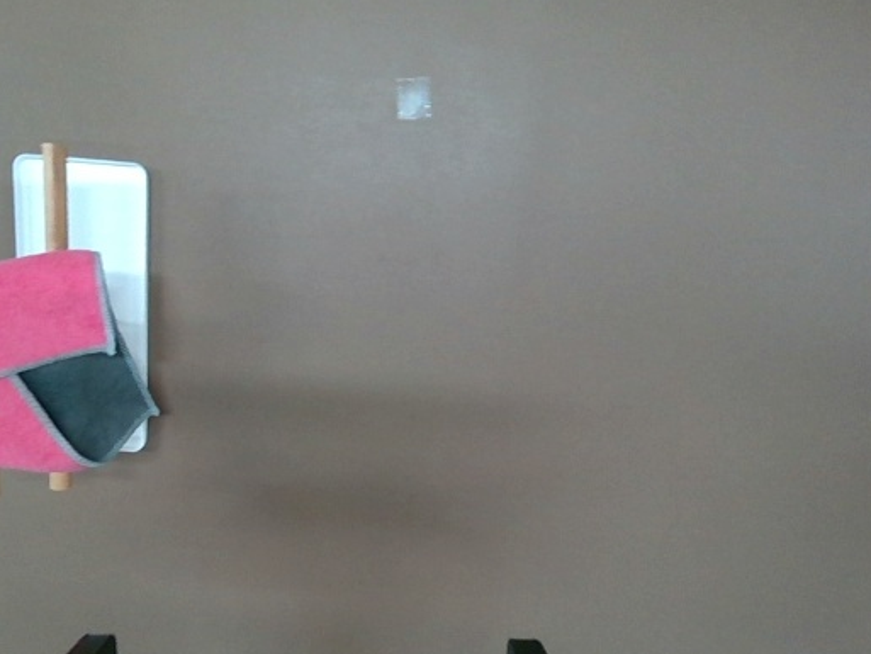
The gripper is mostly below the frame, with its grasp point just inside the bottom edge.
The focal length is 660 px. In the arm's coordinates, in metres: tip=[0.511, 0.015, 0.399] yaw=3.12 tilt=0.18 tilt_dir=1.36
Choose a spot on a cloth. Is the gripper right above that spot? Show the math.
Cloth: pixel (36, 364)
Spot straight below the gripper: (360, 349)
Gap right in the picture ≈ -0.213 m
Gap up in the picture ≈ 0.016 m, ignoring height (the point only appears below the landing spot because of the viewpoint)
Picture right, in the arm's axes = (cos(yaw), sin(yaw)) = (cos(3.12), sin(3.12)) = (-1.000, 0.022)
Picture up, in the arm's axes = (-sin(yaw), cos(yaw)) = (-0.022, -1.000)
Move = gap right · picture right + gap up · picture up = -0.213 · (-1.000, 0.022) + 0.016 · (-0.022, -1.000) = (0.213, -0.021) m
Target = tip + move = (0.511, 0.015) + (0.213, -0.021) = (0.724, -0.006) m
Distance to move = √(0.213² + (-0.021)²) = 0.214 m
Lined up (within 0.02 m)? 0.214 ≥ 0.02, so no
